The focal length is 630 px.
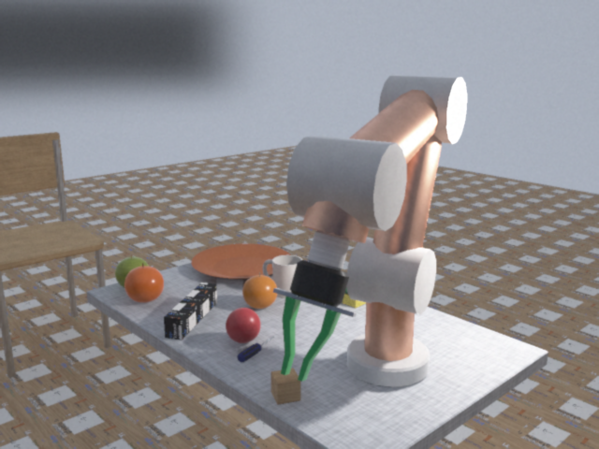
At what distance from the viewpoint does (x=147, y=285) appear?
1.33m

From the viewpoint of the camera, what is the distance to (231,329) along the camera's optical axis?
3.801ft

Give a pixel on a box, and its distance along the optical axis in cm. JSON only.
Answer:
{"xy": [190, 311], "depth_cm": 122.7}

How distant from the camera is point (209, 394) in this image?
227.1 cm

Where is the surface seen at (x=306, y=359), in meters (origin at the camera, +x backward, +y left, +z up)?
(-0.778, -0.009, -0.168)

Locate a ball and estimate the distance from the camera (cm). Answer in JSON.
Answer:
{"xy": [242, 325], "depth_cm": 115.3}

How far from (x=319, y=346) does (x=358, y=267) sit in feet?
0.90

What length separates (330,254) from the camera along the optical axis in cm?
77.3

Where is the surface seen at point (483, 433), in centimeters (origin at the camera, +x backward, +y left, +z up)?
(-205.2, -60.3, -68.6)

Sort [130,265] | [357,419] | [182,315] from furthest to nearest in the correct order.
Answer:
[130,265] → [182,315] → [357,419]

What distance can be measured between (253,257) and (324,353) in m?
0.53

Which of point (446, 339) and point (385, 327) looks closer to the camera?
point (385, 327)

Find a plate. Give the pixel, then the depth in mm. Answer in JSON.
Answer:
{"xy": [236, 260], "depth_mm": 1614}

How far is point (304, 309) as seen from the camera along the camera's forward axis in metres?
1.34

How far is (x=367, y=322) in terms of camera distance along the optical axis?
3.502 feet

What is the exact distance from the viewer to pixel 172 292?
56.02 inches

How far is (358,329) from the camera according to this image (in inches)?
49.00

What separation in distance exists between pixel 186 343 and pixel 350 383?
0.33 metres

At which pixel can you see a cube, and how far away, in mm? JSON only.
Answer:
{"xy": [285, 387], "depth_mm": 984}

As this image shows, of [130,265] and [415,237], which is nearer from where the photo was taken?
[415,237]

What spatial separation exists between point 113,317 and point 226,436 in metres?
0.86
